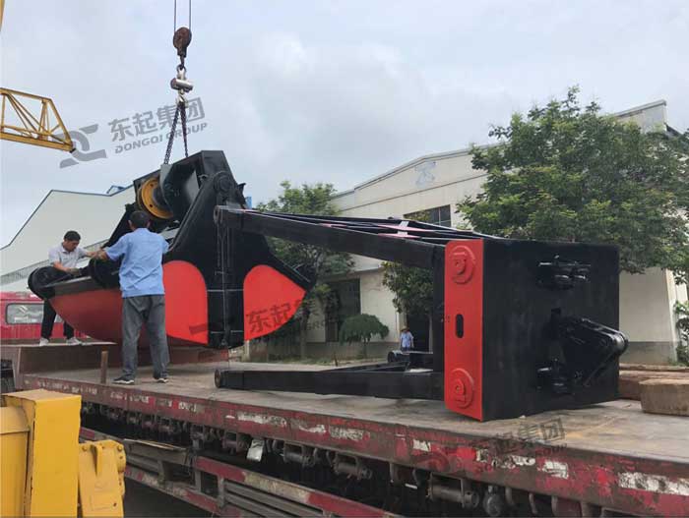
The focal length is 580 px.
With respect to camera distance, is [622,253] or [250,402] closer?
[250,402]

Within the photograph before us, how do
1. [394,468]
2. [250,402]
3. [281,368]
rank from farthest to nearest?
[281,368] > [250,402] > [394,468]

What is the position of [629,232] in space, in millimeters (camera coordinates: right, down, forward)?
(5397, -503, 10977)

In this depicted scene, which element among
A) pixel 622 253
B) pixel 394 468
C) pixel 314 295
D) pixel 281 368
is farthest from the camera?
pixel 314 295

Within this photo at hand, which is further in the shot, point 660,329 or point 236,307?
point 660,329

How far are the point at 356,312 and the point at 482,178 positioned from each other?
6.35m

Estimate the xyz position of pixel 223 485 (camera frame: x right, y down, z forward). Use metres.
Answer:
(-0.64, 1.20, 3.08)

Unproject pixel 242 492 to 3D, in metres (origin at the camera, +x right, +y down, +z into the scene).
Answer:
(-0.52, 1.20, 2.96)

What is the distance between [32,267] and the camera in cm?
3164

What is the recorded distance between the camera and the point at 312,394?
3.18m

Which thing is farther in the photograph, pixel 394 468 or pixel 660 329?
pixel 660 329

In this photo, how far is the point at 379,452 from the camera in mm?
2117

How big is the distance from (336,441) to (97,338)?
388 centimetres

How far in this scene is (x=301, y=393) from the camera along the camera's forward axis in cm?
321

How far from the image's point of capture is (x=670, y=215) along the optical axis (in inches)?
445

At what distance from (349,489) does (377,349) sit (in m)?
15.5

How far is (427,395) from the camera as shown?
251 cm

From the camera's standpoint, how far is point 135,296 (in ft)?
13.3

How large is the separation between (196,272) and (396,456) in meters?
2.85

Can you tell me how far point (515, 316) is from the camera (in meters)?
2.21

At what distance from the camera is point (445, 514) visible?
221 cm

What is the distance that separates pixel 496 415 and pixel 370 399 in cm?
88

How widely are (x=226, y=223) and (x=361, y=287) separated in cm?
1504
